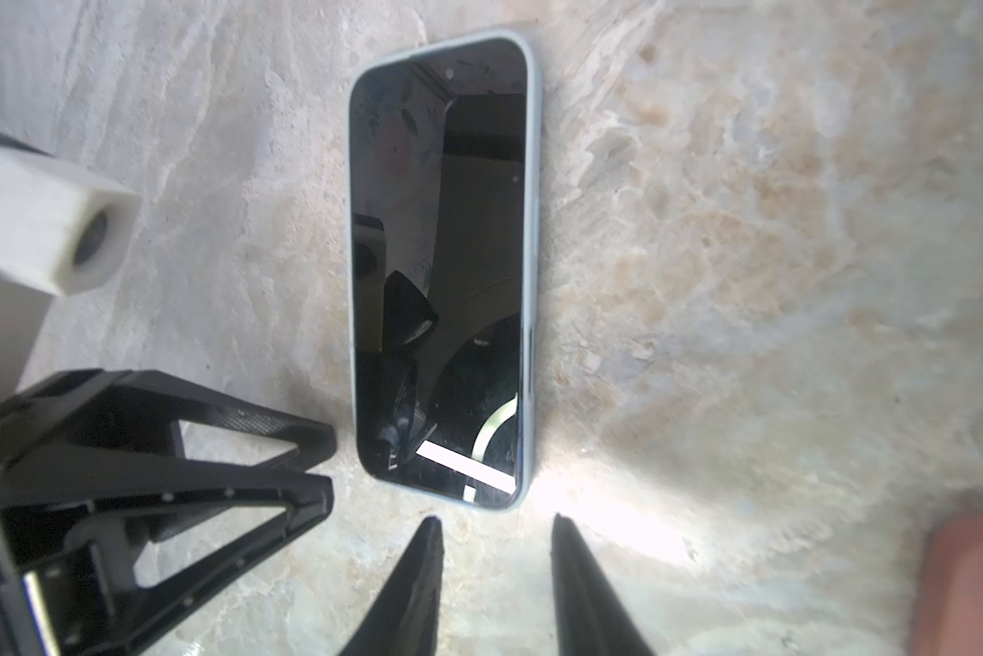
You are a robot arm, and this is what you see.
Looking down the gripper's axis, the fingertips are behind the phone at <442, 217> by 77 millimetres.
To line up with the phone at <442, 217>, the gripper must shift left.
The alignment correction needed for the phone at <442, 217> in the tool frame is 18 millimetres to the left and 61 millimetres up.
